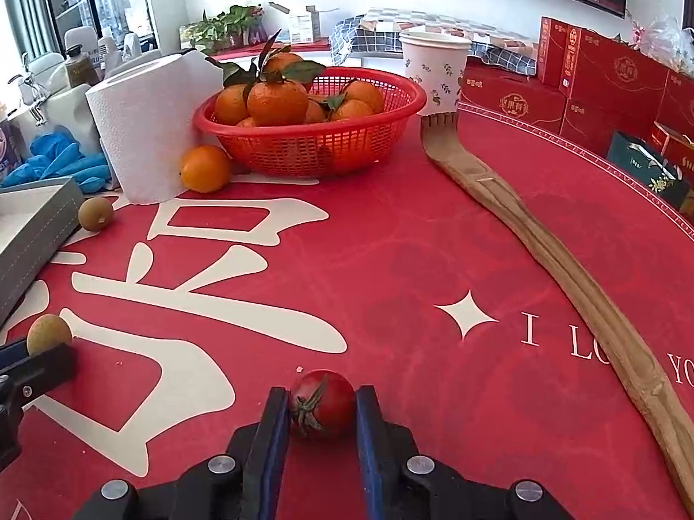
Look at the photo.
<question>If the photo is rotated 90 degrees clockwise, which ends up farther right: the red cherry tomato at (321, 399) or the white paper-towel roll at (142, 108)?</question>
<answer>the white paper-towel roll</answer>
<question>For the red cherry tomato at (321, 399) to have a smaller x coordinate than the white paper-towel roll, which way must the x-axis increase across the image: left or right?</question>
<answer>left</answer>
<question>Scanning the photo from top to bottom, do you reach the red cherry tomato at (321, 399) after the white paper-towel roll?</question>
<answer>yes</answer>
<question>In a swap of the red cherry tomato at (321, 399) and the white paper-towel roll, is the white paper-towel roll's trip across the image toward the right or left?</question>
<answer>right</answer>
